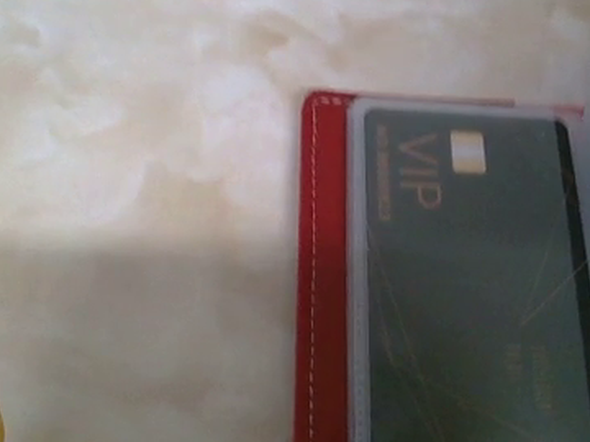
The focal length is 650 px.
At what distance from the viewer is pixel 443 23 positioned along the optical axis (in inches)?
7.22

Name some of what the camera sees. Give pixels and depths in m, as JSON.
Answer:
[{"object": "black VIP card", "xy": [479, 303], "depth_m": 0.148}]

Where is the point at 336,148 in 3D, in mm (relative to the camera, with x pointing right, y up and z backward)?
(11, 19, -162)

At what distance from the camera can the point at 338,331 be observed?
0.148m

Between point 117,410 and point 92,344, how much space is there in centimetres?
1.6

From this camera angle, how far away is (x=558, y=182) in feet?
0.518

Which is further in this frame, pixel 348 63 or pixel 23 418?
pixel 348 63

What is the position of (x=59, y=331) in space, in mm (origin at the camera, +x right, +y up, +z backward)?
(-55, -26, -155)

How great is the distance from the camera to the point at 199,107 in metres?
0.173

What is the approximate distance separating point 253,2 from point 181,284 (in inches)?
3.30

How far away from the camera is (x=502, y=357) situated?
0.474ft

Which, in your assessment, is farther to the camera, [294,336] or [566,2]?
[566,2]

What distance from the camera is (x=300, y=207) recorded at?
16.0 centimetres

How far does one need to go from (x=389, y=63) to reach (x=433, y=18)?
0.021m

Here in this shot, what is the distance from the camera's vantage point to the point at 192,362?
0.503 feet

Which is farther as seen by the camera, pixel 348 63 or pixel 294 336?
pixel 348 63

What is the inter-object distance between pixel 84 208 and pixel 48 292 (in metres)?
0.022

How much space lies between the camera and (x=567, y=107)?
0.175 metres
